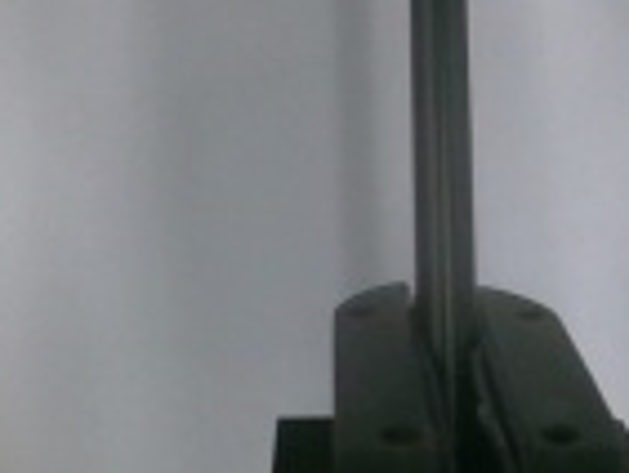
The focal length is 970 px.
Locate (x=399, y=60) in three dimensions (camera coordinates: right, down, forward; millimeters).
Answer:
(15, -31, 173)

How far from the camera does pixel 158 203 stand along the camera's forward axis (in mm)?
176

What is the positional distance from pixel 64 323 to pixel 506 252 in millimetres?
79

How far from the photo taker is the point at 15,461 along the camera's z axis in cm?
17.1

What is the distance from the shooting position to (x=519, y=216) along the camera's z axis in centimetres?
16.3

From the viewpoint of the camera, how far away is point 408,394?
8.6 cm

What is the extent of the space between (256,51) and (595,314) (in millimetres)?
76

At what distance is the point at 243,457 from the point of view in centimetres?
16.3

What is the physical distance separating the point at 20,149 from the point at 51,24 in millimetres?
25

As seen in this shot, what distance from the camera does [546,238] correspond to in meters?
0.16

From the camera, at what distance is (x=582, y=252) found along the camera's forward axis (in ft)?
0.52

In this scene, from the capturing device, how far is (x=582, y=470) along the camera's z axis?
0.07 metres

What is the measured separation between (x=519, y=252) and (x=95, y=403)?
0.256ft

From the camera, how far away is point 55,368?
0.568ft

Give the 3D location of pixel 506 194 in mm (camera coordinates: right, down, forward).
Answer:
(33, -7, 164)

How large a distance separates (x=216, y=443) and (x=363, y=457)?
0.09 meters

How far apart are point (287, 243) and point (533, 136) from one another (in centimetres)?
4.6

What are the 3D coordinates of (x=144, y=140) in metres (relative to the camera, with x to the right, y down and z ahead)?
(-0.031, -0.017, 0.179)
